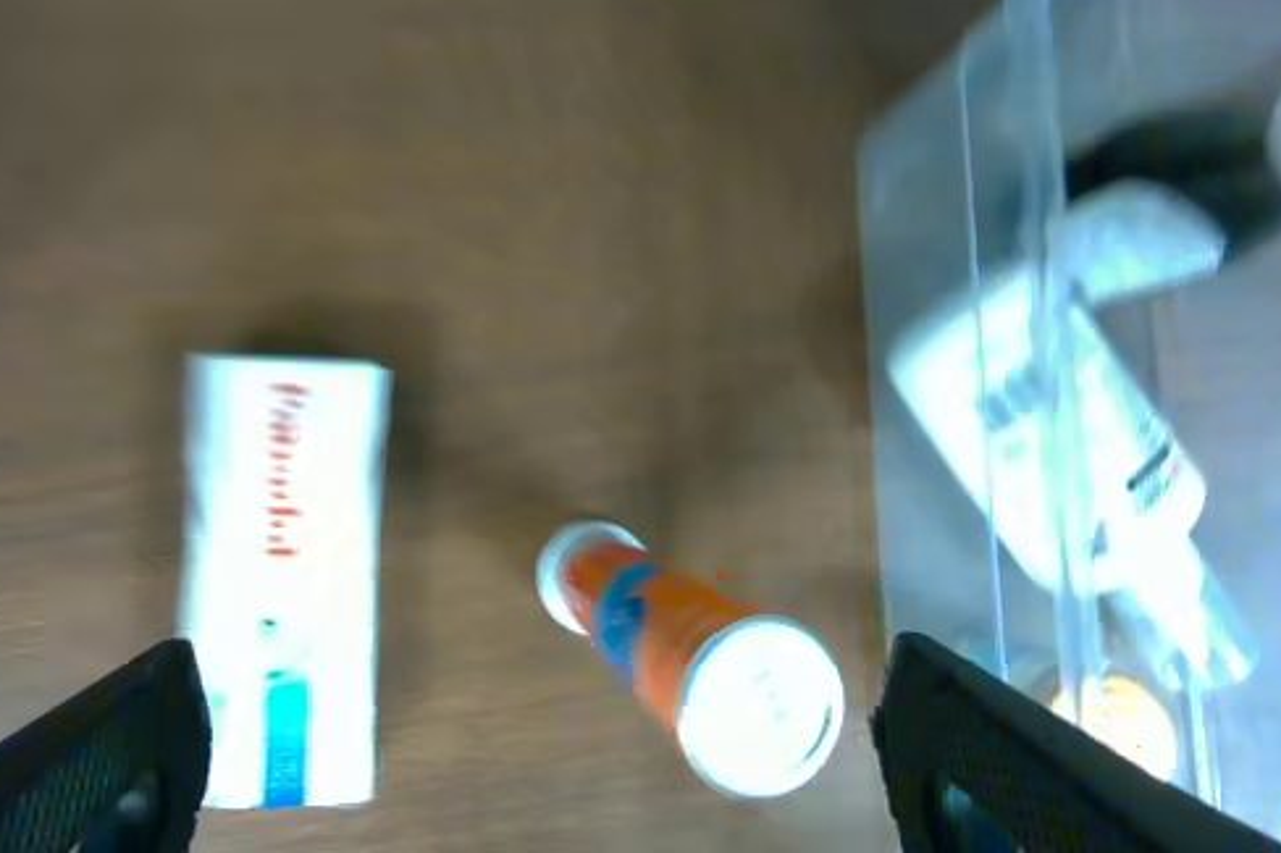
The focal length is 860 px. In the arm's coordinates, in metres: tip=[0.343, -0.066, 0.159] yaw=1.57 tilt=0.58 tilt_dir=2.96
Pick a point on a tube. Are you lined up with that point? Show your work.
Tube: pixel (694, 657)
Where the gripper would land: (482, 552)
Offset right in the image ≈ 0.029 m
Offset up in the image ≈ -0.005 m
Image right, in the arm's axes = (cos(yaw), sin(yaw)) = (cos(1.57), sin(1.57)) = (0.001, 1.000)
Image up, in the arm's axes = (-sin(yaw), cos(yaw)) = (-1.000, 0.001)
Move = offset right × image right + offset up × image up = 0.029 × (0.001, 1.000) + (-0.005) × (-1.000, 0.001) = (0.005, 0.029) m
Target = tip + move = (0.343, -0.066) + (0.005, 0.029) = (0.348, -0.037) m
Distance to move = √(0.005² + 0.029²) = 0.029 m
Lined up (within 0.02 m)? 0.029 ≥ 0.02, so no
